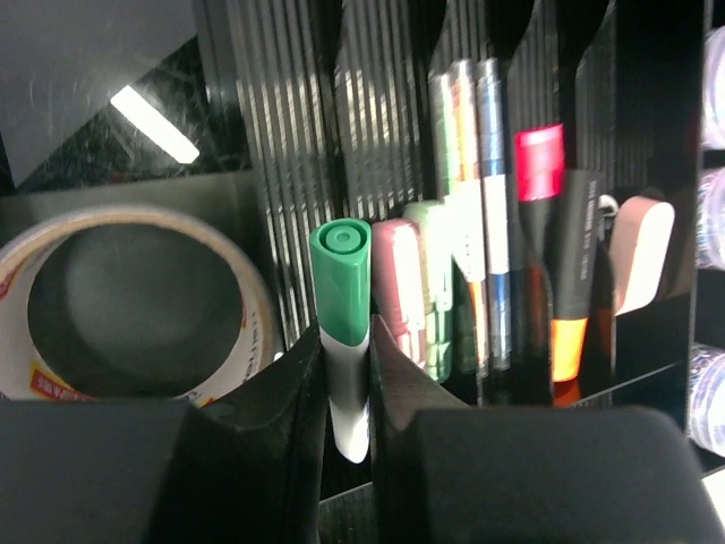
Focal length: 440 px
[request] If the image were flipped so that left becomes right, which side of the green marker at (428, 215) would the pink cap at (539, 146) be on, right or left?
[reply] Left
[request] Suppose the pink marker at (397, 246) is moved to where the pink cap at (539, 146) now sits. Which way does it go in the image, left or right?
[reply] Right
